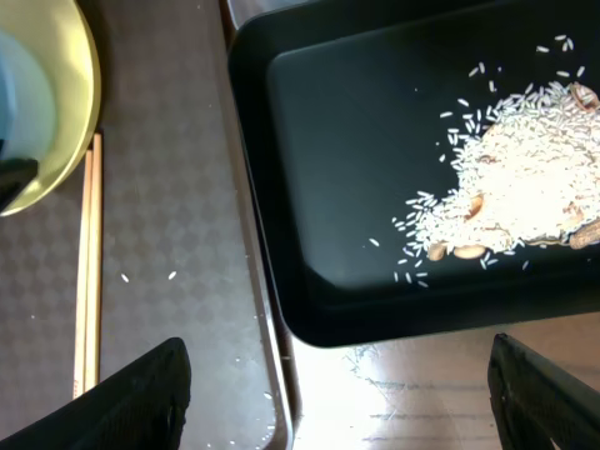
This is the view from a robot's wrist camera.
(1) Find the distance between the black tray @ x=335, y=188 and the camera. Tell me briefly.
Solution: The black tray @ x=335, y=188 is at a depth of 25.7cm.
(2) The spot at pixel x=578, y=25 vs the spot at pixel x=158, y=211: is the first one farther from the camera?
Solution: nope
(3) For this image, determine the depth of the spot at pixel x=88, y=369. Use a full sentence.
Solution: The z-distance from the camera to the spot at pixel x=88, y=369 is 31.2cm.
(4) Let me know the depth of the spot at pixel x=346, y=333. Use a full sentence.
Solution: From the lens, the spot at pixel x=346, y=333 is about 24.7cm away.
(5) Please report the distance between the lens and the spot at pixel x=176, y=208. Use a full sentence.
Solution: From the lens, the spot at pixel x=176, y=208 is about 27.9cm away.
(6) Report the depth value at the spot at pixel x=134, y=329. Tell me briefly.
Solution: The depth at the spot at pixel x=134, y=329 is 30.0cm.
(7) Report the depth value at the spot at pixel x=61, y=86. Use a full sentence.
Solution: The photo places the spot at pixel x=61, y=86 at a depth of 27.0cm.
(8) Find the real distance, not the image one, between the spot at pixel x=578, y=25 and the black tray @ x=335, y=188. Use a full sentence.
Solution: A string stretched from the spot at pixel x=578, y=25 to the black tray @ x=335, y=188 would measure 16.6cm.
